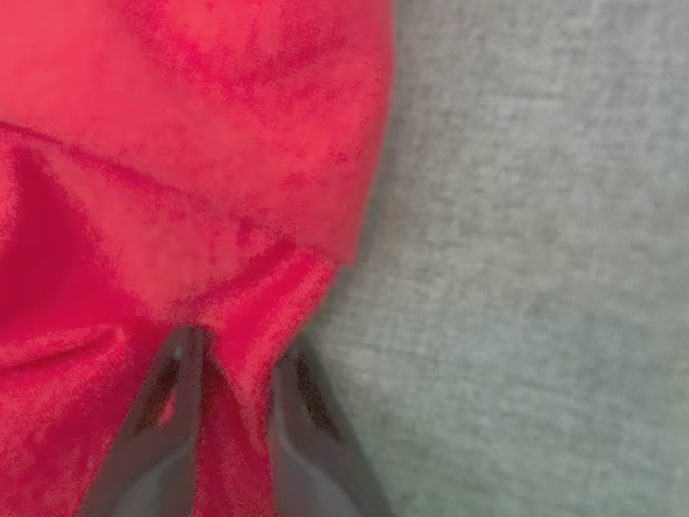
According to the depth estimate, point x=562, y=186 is 10.1 cm from the camera.
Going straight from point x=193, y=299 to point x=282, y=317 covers 1.6 cm.
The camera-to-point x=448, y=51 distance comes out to 11.1 cm.
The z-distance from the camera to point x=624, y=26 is 10.5 cm.
